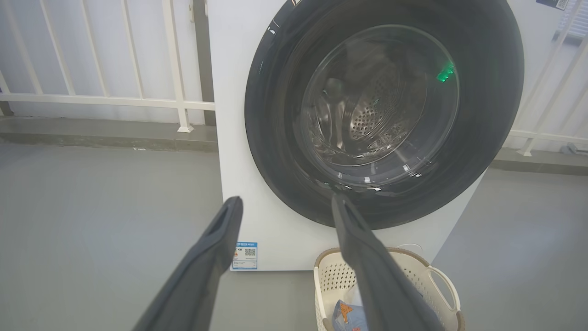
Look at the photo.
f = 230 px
* **depth reading for pixel (290, 290):** 57.9 centimetres
* **pixel (491, 296) distance from pixel (290, 290):** 55.0 centimetres
* **farther item, pixel (69, 189) vs pixel (190, 124):** pixel (190, 124)
* **pixel (491, 296) z-depth:** 59.1 centimetres
* **more distant: pixel (55, 160) or pixel (73, 120):** pixel (73, 120)
